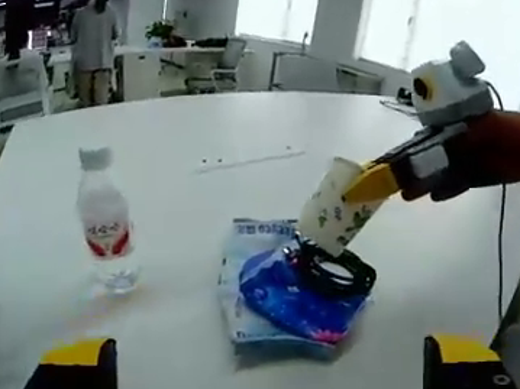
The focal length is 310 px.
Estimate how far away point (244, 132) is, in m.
0.809
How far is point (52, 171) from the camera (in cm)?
52.3
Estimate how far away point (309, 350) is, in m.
0.298
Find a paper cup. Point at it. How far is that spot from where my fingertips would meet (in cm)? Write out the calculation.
Where the fingertips would meet: at (263, 326), depth: about 12.4 cm
Paper cup: at (329, 221), depth: about 27.5 cm
Forward = object depth - fingertip depth = 27.5 - 12.4 = 15.1 cm
Right of the fingertips: about 5.7 cm
Down from the fingertips: about -3.8 cm
Distance = sqrt(forward^2 + right^2 + down^2) = sqrt(15.1^2 + 5.7^2 + (-3.8)^2) = 16.6 cm
